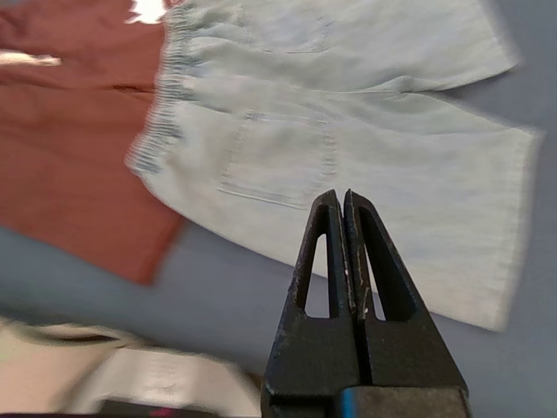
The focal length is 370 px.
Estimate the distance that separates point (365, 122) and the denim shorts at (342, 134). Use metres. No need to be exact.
0.04 m
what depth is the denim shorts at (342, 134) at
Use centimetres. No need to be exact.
52 cm
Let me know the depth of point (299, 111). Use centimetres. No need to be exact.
53 cm
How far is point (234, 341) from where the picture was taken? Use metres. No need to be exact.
0.49 m
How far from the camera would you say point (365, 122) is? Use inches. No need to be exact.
21 in
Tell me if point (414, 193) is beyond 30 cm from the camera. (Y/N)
Y
